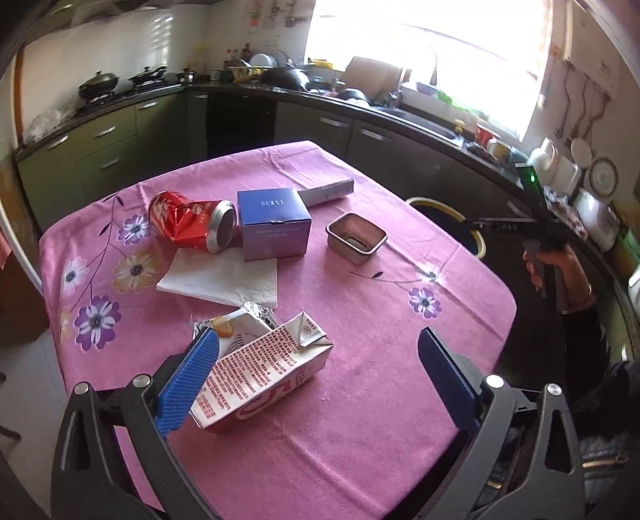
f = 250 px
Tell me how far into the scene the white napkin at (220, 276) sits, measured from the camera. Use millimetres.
253 mm.

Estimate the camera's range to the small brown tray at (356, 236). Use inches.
13.7 in.

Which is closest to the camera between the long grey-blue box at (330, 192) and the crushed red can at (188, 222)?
The crushed red can.

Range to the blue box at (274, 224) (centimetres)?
25.6 cm.

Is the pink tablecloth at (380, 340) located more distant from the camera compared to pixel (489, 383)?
Yes.

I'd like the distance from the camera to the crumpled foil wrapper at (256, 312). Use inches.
8.2 in.

